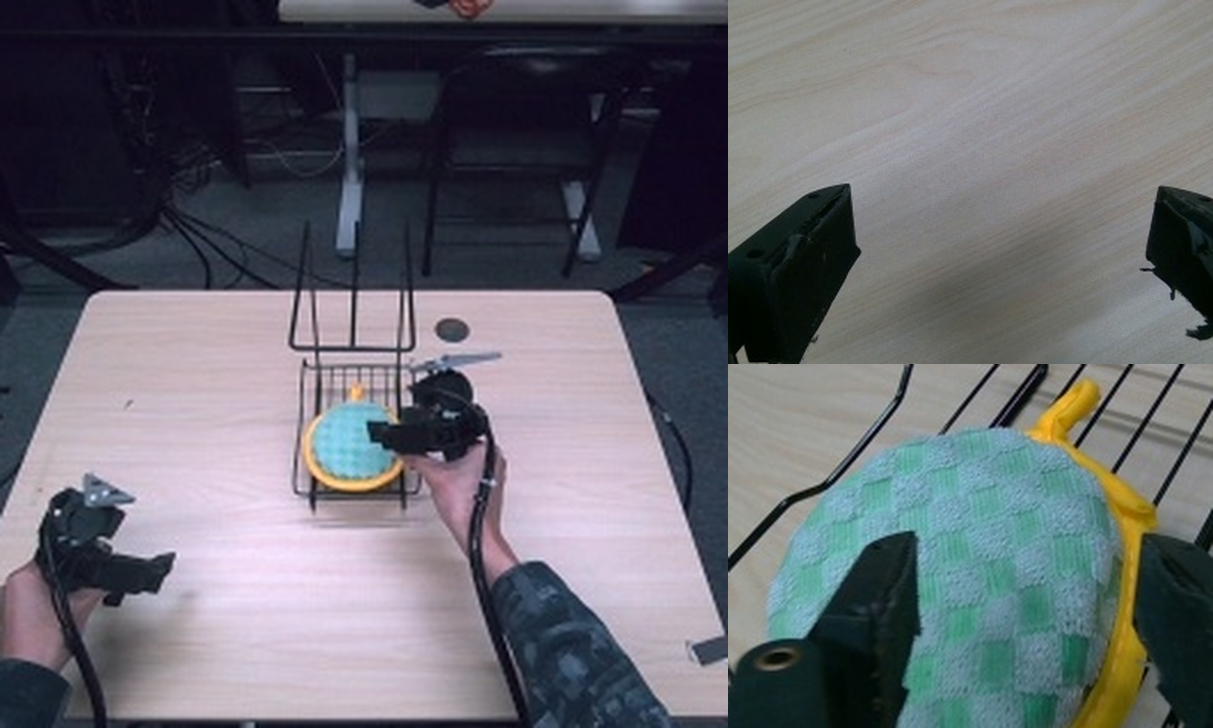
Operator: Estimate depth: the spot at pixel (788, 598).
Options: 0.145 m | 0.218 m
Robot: 0.145 m
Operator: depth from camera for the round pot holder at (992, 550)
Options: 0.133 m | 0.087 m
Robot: 0.133 m
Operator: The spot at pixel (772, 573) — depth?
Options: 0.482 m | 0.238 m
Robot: 0.238 m
